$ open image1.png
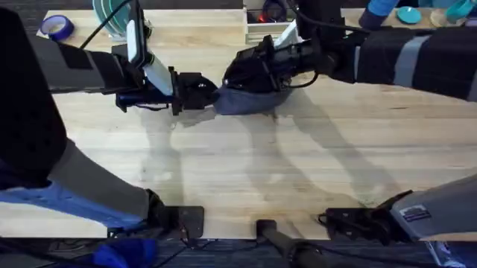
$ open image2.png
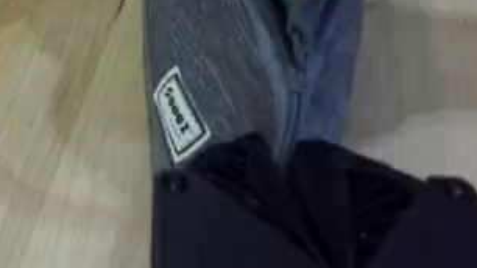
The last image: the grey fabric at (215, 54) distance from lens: 226 mm
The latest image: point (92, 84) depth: 295 mm
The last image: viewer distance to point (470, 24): 352 mm
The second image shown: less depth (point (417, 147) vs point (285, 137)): point (285, 137)
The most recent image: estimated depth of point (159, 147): 243 mm
